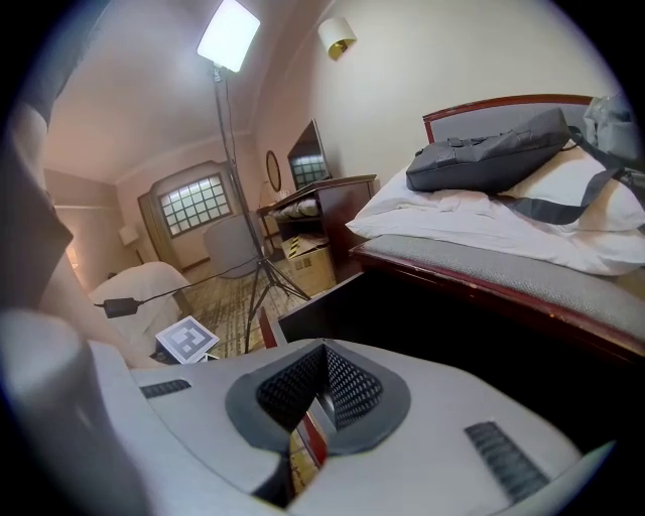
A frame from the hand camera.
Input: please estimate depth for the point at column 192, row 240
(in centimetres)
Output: 313.6 cm
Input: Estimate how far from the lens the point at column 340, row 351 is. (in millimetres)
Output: 90 mm
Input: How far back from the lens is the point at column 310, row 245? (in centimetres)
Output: 100.9 cm
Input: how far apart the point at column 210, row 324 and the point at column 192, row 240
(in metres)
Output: 3.375 m
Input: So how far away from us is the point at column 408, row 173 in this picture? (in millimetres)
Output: 343 mm
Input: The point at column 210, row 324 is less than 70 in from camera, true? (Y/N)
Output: Y
